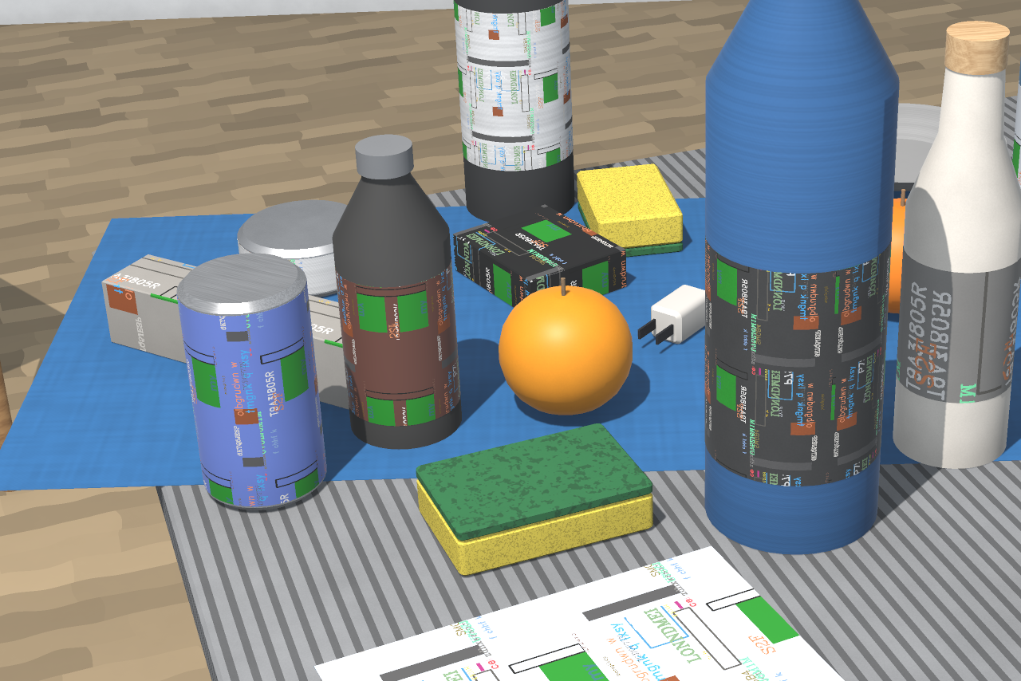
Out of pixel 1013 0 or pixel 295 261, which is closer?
pixel 295 261

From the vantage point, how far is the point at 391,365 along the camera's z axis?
1.037m

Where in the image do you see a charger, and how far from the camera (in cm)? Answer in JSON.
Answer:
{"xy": [676, 316], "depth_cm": 114.4}

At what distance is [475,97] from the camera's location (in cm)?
128.3

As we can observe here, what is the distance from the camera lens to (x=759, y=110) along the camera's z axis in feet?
2.798

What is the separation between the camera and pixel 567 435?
1013 mm

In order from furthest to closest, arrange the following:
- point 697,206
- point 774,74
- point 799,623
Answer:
point 697,206 → point 799,623 → point 774,74

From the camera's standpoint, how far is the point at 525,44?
1256 millimetres

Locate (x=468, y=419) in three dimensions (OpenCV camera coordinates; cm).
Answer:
(-2.4, 4.4, 108.8)

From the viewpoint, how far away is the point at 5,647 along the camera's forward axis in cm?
192.9

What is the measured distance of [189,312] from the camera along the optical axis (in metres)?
0.966

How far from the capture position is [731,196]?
88.3 centimetres

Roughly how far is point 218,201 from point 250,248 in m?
1.693

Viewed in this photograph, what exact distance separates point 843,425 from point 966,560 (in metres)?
0.094

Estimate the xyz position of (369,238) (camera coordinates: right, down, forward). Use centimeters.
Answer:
(-7.4, -5.3, 100.9)

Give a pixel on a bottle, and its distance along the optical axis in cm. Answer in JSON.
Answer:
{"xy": [961, 268], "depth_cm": 96.4}

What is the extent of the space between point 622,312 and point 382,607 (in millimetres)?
327

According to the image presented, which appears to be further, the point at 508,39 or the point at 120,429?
the point at 508,39

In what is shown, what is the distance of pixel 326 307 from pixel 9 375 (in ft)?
4.633
